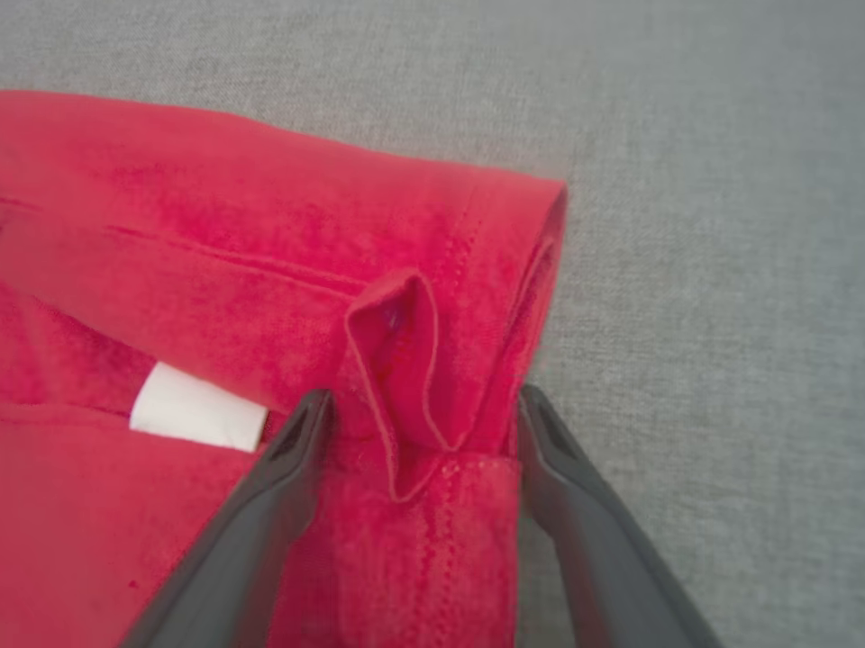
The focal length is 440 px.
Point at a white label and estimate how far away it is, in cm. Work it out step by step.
Pixel: (199, 418)
Edge pixels: (188, 440), (212, 384)
Span in the image = √((212 − 188)² + (440 − 384)²) = 61 px
Physical span ≈ 1.3 cm
Distance = focal length × physical span ÷ span in the image = 440 × 1.3 ÷ 61 = 9.4 cm
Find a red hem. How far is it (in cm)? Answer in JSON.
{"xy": [399, 360], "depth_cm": 9.2}
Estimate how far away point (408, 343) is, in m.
0.092
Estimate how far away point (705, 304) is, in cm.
9.3
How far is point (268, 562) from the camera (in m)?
0.069
